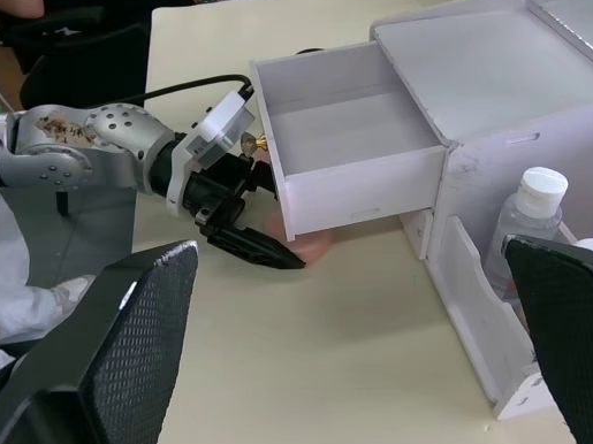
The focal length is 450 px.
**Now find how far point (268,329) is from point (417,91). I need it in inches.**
Measured in 3D, the distance from point (417,91) to point (268,329) is 7.3 inches.

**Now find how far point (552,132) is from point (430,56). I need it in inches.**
Measured in 3D, the distance from point (430,56) to point (552,132) is 4.3 inches.

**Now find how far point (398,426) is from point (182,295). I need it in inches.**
Measured in 3D, the distance from point (182,295) to point (398,426) is 8.4 inches.

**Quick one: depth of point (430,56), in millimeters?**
Along the camera's viewing axis, point (430,56) is 316 millimeters out.

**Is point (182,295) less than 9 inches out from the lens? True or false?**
true

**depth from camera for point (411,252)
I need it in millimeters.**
In this image, the depth of point (411,252) is roughly 347 millimeters.

